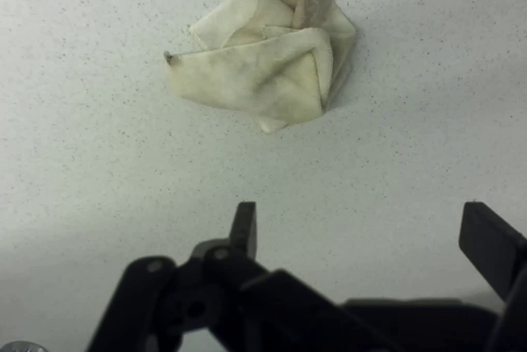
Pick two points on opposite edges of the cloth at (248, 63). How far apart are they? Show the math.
Real span ~ 19.5 cm
Edge pixels: (171, 86), (355, 32)
Span in pixels = sqrt((355 - 171)**2 + (86 - 32)**2) = 192 px
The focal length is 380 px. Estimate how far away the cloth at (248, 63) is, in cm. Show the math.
Distance from the camera = focal length * real span / span in pixels = 380 * 19.5 / 192 = 38.6 cm
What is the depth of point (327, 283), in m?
0.578
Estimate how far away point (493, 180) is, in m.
0.499
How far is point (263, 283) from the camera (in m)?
0.094
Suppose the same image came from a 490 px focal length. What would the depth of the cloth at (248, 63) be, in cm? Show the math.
Distance from the camera = focal length * real span / span in pixels = 490 * 19.5 / 192 = 49.8 cm
